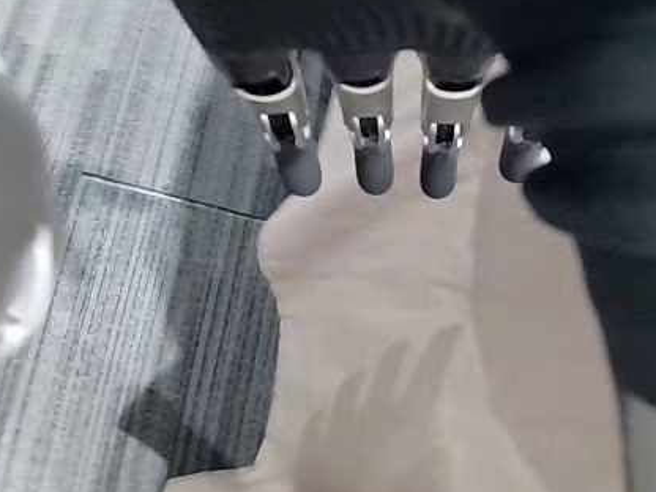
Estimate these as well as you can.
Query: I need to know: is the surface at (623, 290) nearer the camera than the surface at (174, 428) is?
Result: yes
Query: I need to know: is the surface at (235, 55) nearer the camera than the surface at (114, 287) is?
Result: yes
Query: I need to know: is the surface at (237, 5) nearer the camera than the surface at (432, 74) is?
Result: yes
